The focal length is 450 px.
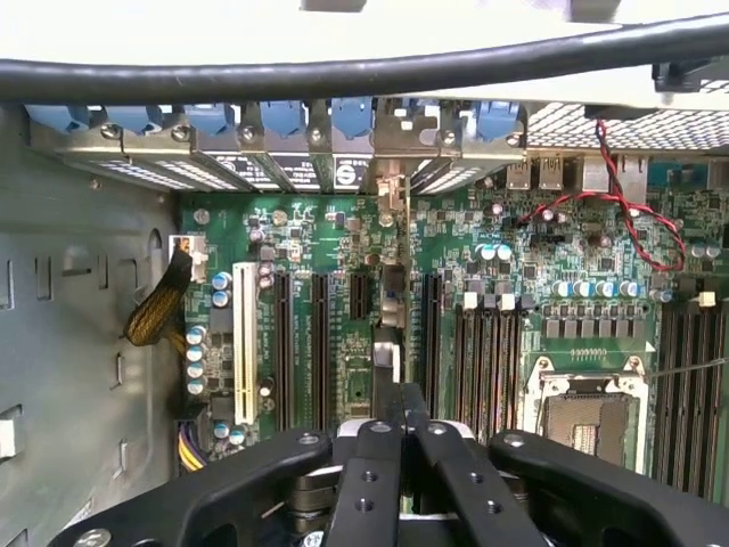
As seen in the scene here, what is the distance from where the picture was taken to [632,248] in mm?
258

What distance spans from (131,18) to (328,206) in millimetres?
161

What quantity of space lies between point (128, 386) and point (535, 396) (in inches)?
8.45

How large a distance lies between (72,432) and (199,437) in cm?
8.3

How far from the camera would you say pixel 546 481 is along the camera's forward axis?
0.10m

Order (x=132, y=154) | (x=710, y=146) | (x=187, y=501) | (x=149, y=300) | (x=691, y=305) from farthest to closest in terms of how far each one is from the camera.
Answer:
(x=691, y=305)
(x=710, y=146)
(x=149, y=300)
(x=132, y=154)
(x=187, y=501)

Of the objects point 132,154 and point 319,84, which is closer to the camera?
point 319,84

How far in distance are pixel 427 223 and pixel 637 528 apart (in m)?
0.19

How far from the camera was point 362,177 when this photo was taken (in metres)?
0.19

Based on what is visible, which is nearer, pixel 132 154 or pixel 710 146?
pixel 132 154

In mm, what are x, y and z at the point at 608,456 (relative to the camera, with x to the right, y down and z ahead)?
(146, 106, 265)

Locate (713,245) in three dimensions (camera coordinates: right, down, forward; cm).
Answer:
(20.2, -1.9, 25.6)

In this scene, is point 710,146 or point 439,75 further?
point 710,146

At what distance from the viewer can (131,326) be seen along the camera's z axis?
180mm

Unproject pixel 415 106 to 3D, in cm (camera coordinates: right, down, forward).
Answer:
(1.6, -5.2, 13.6)

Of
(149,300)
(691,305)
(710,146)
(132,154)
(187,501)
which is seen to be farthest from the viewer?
(691,305)

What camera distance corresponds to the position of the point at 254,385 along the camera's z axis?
0.798 feet

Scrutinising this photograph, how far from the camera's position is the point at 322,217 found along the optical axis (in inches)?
9.74

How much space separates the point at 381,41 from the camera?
0.307 ft

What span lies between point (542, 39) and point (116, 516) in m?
0.13

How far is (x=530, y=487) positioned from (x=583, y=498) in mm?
13

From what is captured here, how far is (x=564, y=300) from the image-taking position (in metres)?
0.26

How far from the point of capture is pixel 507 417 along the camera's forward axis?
0.26 m
